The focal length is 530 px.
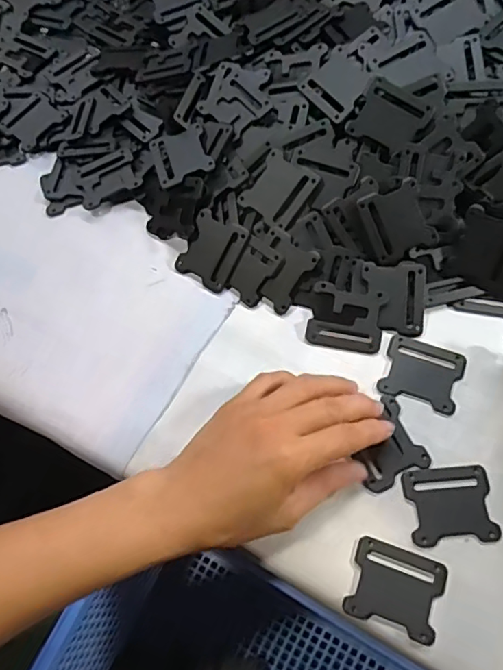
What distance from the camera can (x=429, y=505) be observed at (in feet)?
1.045

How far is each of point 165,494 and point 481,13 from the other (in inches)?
16.40

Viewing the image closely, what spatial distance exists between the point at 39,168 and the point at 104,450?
25.3 cm

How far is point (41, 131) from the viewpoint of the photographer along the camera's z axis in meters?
0.453

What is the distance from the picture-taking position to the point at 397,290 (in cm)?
36.6

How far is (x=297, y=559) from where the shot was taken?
0.311m

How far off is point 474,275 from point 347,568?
212mm

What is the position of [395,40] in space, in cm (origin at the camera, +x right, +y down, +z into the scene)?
(10.8, -22.2, 39.9)

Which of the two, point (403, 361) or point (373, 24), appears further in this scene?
point (373, 24)

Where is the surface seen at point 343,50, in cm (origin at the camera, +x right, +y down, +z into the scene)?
(6.9, -21.3, 39.6)

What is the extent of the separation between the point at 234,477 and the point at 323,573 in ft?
0.285

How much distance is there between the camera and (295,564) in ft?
1.018

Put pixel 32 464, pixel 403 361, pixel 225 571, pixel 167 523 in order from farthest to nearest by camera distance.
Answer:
1. pixel 32 464
2. pixel 225 571
3. pixel 403 361
4. pixel 167 523

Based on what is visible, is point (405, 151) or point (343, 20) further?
point (343, 20)

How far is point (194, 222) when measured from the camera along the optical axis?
389 mm

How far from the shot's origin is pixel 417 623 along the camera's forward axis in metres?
0.293

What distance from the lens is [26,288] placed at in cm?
40.6

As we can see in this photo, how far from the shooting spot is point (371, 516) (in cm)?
31.7

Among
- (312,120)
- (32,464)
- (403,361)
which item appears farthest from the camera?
(32,464)

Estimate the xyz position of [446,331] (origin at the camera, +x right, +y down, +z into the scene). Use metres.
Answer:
(0.134, -0.002, 0.365)

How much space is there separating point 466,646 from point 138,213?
36.4cm

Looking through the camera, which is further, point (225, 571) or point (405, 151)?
point (225, 571)

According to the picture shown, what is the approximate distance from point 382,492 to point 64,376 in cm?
22.6
